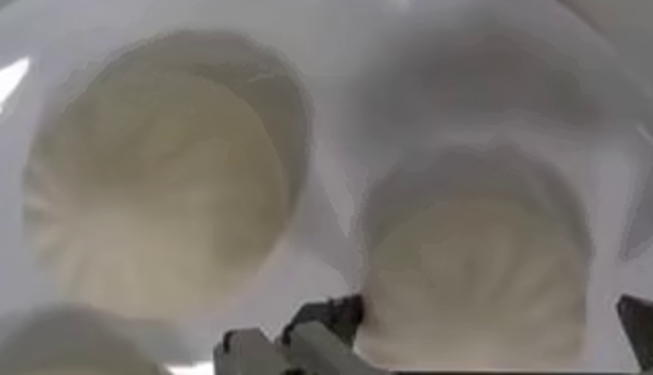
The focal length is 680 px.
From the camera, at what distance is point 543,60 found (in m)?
0.231

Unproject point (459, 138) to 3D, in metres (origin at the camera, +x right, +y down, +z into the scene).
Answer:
(0.049, -0.018, 0.244)

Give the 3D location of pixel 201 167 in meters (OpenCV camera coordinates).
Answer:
(-0.039, -0.007, 0.231)

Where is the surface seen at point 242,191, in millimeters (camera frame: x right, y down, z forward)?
(-26, 1, 234)

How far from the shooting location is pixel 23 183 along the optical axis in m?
0.244

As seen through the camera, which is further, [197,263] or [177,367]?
[177,367]

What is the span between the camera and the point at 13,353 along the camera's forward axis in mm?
260

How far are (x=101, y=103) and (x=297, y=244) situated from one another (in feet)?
0.263

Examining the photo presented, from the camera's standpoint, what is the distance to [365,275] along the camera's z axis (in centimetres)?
25.6

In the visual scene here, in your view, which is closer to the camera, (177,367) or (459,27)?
(459,27)

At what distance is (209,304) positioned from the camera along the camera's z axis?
23.9cm

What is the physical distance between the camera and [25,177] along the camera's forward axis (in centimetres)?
24.3

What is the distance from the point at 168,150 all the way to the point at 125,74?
0.107 ft

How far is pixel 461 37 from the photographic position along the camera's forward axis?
0.235 m

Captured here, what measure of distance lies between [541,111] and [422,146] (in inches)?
1.78

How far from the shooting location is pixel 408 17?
236 mm

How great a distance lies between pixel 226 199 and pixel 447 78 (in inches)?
3.40

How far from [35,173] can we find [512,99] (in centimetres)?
16.1

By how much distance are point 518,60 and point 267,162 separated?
95 mm

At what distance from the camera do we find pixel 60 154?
9.35 inches
